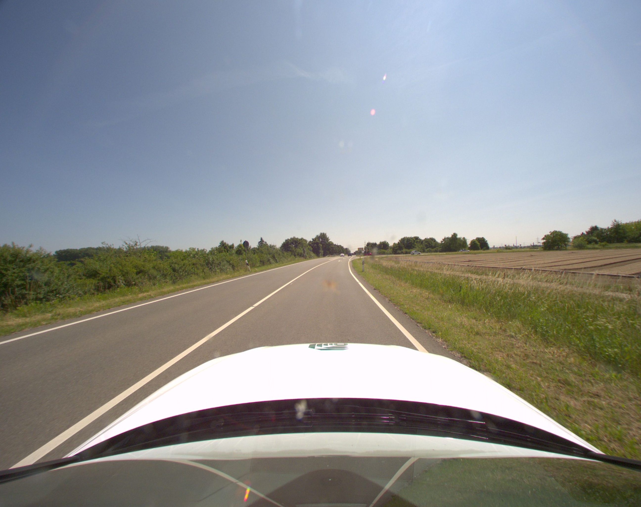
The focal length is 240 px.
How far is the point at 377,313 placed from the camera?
615 centimetres

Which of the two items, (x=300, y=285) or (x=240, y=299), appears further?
(x=300, y=285)

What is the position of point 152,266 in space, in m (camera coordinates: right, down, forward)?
(-9.28, 0.77, 12.90)

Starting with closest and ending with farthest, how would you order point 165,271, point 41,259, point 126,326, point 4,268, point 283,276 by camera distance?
point 126,326 → point 4,268 → point 41,259 → point 165,271 → point 283,276

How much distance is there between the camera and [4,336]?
472 centimetres

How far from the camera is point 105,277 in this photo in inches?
422

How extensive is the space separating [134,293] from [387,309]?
10.3 meters

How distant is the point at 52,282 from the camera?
866 cm

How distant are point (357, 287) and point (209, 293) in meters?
6.06

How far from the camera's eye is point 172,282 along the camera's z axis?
45.9 ft

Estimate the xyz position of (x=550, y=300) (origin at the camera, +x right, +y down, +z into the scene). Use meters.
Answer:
(4.95, 1.05, 5.28)

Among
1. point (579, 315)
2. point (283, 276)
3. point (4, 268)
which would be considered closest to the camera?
point (579, 315)

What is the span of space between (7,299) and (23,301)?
1.93ft

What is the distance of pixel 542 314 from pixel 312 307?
5.07 metres

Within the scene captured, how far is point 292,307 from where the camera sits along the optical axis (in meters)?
6.93

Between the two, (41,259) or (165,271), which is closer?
(41,259)

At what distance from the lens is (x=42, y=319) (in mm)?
5794

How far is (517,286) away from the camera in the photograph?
20.9 ft

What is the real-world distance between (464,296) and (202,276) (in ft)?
48.9

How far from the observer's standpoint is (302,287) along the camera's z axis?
1083cm

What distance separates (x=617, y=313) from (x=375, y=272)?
14.7 meters

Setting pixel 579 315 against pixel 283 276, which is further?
pixel 283 276

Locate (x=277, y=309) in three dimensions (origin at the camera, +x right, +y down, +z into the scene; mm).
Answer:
(-1298, 1568, 6600)
